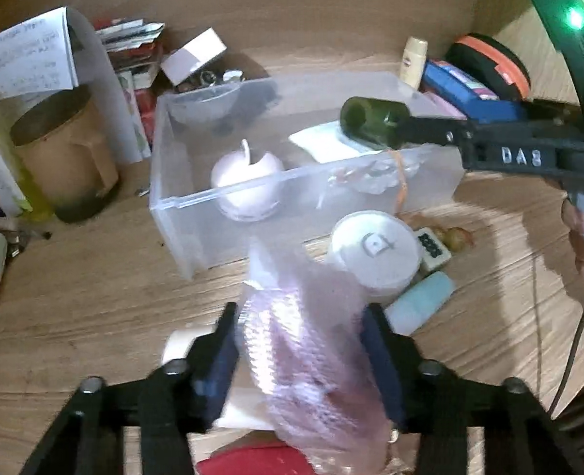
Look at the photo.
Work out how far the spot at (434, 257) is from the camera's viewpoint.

20.4 cm.

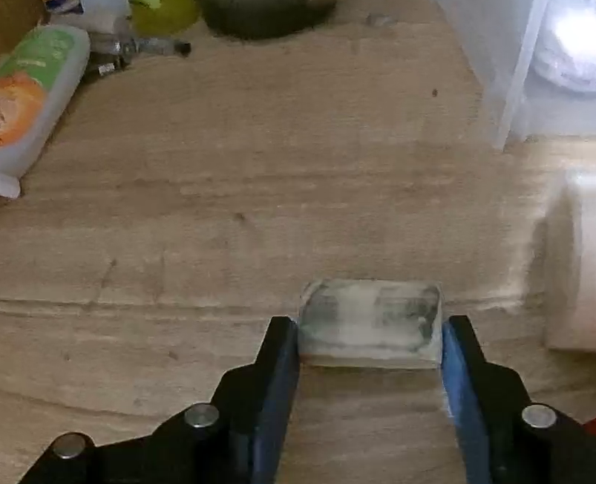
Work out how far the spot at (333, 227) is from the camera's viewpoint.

16.8 cm.

